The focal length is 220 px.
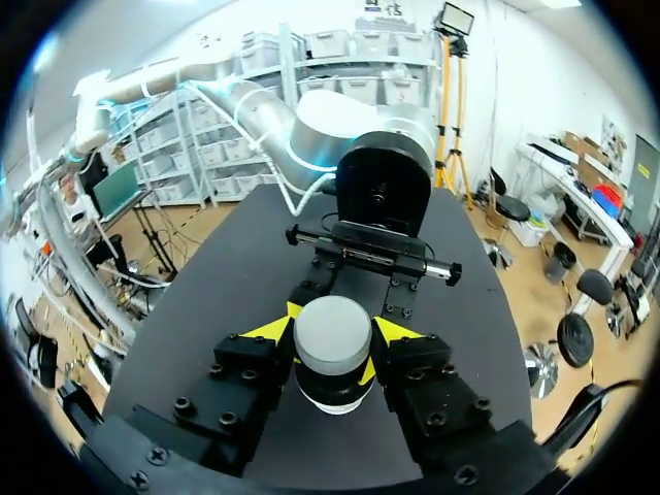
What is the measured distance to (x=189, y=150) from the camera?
189.5 cm

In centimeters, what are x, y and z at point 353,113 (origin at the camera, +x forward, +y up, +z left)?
(26.3, 18.0, -2.6)

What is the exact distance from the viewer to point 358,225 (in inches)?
6.86

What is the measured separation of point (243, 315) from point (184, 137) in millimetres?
2469

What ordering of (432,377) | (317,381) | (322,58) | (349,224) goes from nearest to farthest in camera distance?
(432,377)
(317,381)
(349,224)
(322,58)

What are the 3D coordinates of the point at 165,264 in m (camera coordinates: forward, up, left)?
(1.332, -0.168, 1.341)

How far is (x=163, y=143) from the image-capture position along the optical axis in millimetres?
1838

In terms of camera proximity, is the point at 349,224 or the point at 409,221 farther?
the point at 349,224

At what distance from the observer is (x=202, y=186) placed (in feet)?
7.25

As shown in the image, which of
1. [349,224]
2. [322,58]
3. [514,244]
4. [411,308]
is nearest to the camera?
[411,308]

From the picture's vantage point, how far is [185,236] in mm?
1835

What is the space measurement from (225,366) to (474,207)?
8.253ft

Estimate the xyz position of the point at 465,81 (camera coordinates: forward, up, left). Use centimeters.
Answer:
(133.8, 152.5, -123.6)

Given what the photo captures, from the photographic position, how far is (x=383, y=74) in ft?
3.99

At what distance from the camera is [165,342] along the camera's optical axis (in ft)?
0.89

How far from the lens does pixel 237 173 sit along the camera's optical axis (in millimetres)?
2013

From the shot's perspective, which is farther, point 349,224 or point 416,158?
point 349,224

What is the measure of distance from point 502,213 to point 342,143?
4.743 ft

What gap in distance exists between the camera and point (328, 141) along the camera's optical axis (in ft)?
0.88

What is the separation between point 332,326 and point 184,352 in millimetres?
336

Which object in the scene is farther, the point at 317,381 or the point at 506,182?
the point at 506,182

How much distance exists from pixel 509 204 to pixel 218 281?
5.604 feet

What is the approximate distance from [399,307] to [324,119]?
0.25 meters
